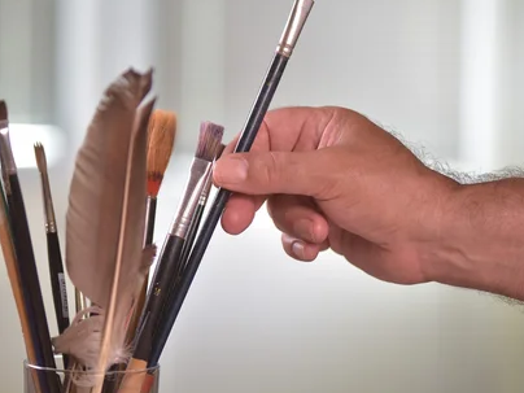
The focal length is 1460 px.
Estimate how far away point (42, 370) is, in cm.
80.8
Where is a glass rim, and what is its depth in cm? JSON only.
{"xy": [88, 371], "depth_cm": 79.9}
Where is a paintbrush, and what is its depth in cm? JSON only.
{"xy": [247, 140], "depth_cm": 92.0}
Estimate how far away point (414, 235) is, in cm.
106.6
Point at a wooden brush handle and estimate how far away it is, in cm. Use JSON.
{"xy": [20, 297], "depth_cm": 81.7}
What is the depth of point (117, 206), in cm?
79.6
